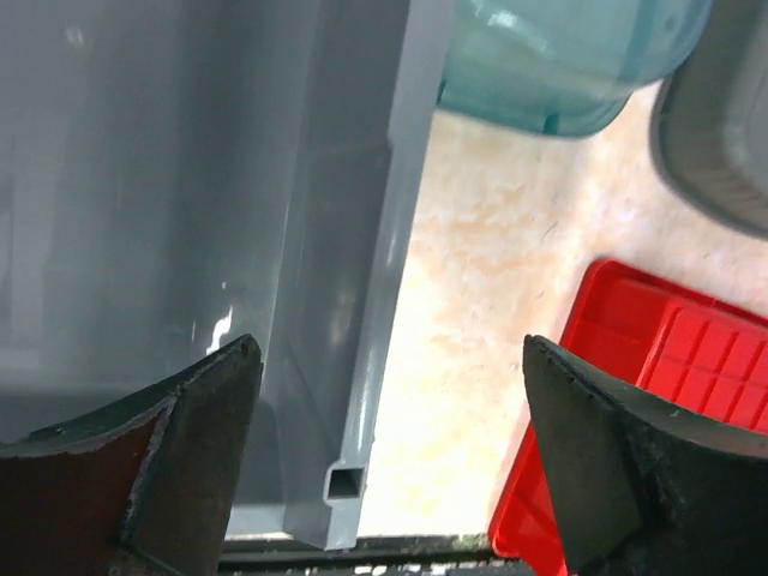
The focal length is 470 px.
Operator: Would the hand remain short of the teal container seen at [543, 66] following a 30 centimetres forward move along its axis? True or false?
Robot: False
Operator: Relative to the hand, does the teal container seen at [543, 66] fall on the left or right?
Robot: right
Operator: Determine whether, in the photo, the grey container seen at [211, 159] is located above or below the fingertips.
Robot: Above
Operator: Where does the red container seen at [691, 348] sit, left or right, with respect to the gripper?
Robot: right
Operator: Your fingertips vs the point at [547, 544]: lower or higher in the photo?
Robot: Higher
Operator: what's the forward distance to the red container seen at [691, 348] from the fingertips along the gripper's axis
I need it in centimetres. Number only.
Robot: 12
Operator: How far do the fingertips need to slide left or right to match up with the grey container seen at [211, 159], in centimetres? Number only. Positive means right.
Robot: -11
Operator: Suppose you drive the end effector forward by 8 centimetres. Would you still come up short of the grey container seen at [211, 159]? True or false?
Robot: True
